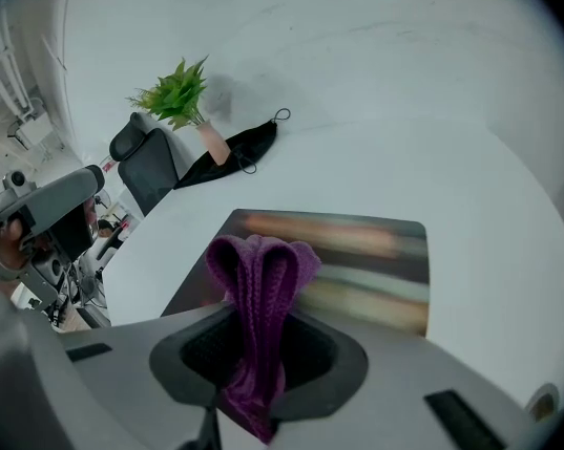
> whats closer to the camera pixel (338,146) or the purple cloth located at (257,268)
the purple cloth located at (257,268)
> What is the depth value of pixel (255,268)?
~0.089 m
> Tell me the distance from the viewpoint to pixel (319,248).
~0.150 m
